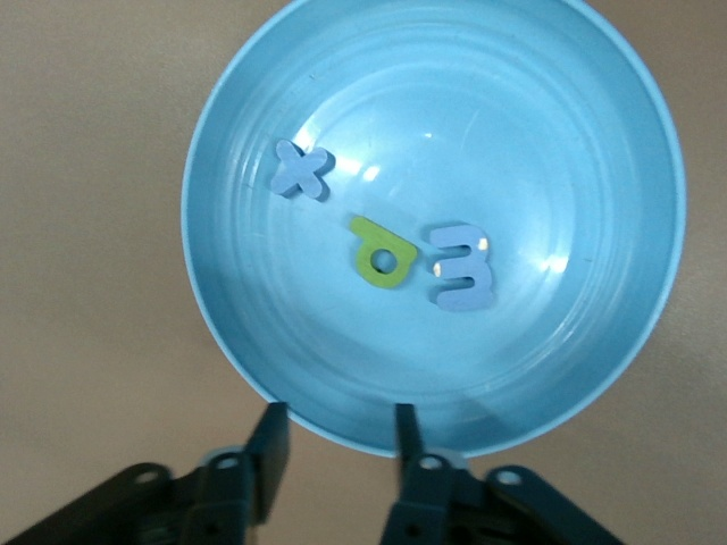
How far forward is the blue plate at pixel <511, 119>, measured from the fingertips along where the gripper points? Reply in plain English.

The approach-axis offset between the TCP and the blue plate at pixel <511, 119> is 1.2in.

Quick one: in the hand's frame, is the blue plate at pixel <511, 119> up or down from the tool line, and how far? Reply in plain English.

The up/down move of the end effector in its own frame that lines it up with the blue plate at pixel <511, 119> is 5.0in up.

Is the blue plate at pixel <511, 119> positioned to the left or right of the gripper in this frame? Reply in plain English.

The lateral correction needed for the blue plate at pixel <511, 119> is to the right.

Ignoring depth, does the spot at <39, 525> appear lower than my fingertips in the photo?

Yes.

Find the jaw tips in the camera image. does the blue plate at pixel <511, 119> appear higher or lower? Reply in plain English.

In the camera image, the blue plate at pixel <511, 119> appears higher than the jaw tips.

